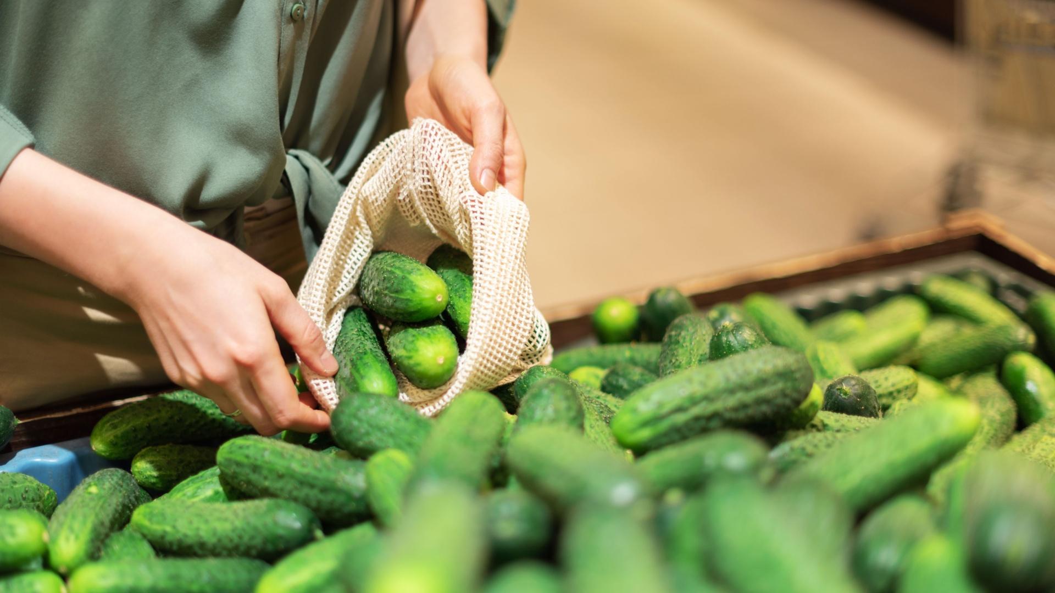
(1) How wide is the short cucumber at (91,517), so I know how far to open the claw? In cm, please. Number only.
Solution: 3.7
(2) width of the cucumber at (715,397)? In cm, please. Number only.
Solution: 4.0
(3) So how long's the cucumber at (715,397)? In cm, please. Number only.
Solution: 12.8
(4) how wide would u say the cotton net bag at (416,225) is
In cm, please. Number only.
Solution: 20.2
(5) Distance from camera: which is greater, the cotton net bag at (416,225) or the cucumber at (715,397)?
Solution: cotton net bag
